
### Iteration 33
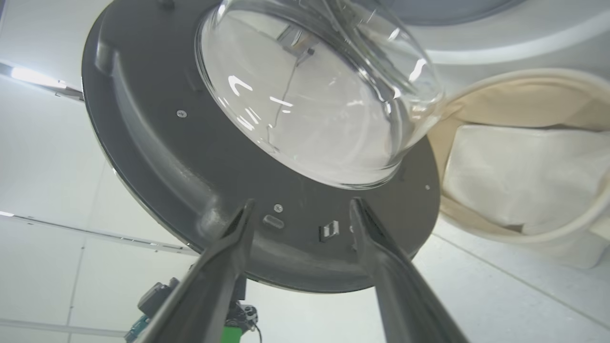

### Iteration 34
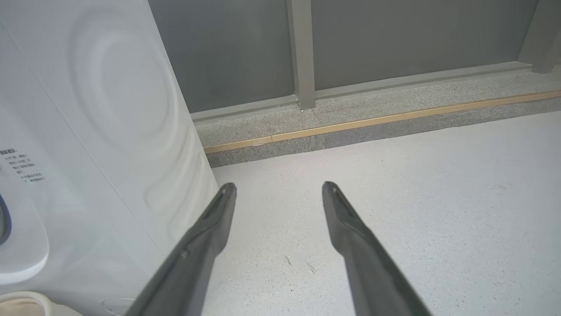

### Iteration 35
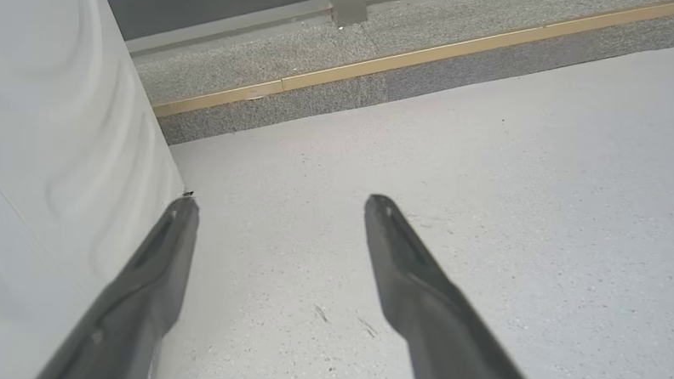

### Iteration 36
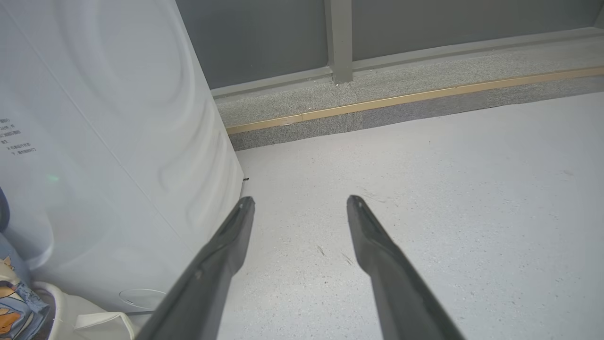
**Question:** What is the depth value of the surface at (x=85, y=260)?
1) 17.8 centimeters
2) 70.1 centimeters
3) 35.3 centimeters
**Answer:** 3

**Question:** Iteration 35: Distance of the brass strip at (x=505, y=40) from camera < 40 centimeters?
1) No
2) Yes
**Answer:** 1

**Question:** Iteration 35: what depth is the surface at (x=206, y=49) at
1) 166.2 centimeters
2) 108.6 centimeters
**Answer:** 2

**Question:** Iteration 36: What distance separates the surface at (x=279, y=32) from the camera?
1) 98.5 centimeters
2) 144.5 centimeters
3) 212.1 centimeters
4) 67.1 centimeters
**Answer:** 1

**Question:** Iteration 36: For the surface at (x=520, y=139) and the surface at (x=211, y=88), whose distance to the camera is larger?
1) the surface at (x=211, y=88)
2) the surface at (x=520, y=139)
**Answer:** 1

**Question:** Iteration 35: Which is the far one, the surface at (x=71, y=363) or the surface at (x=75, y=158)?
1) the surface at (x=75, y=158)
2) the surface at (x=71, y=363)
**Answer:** 1

